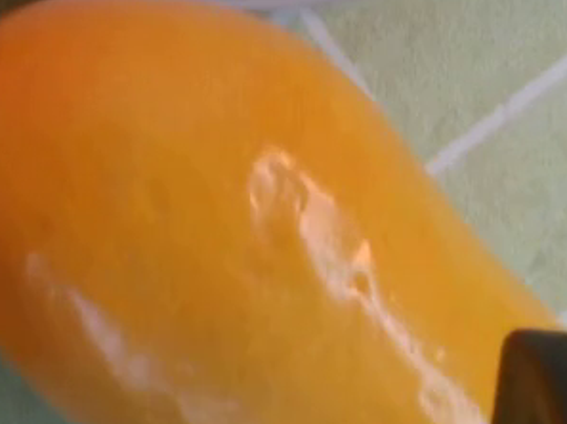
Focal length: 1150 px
(1) Let me know the depth of the spot at (x=12, y=104). In cm, please. Format: JSON
Solution: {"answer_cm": 14.8}
(2) Between the spot at (x=12, y=104) and the spot at (x=228, y=195), how far is it, in cm? Format: JSON
Solution: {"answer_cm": 3.1}
(3) What's the depth to the spot at (x=325, y=390), in cm? Format: JSON
Solution: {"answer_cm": 15.9}
(4) The spot at (x=228, y=195) is how far from the camera, in cm? Format: JSON
Solution: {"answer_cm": 15.2}
(5) What's the range from the camera to the spot at (x=266, y=348), in cm? Format: JSON
Solution: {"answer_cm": 15.5}
